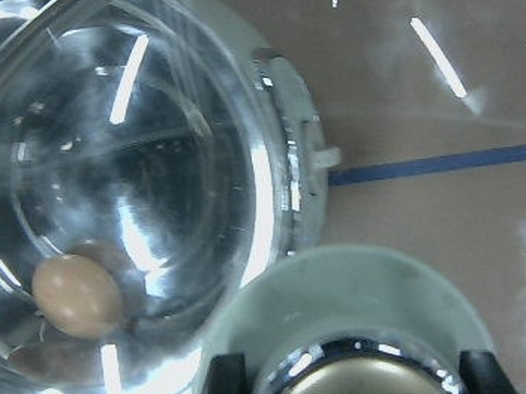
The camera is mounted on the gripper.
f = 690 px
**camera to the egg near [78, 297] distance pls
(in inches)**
about 14.1in

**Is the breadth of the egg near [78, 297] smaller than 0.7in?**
no

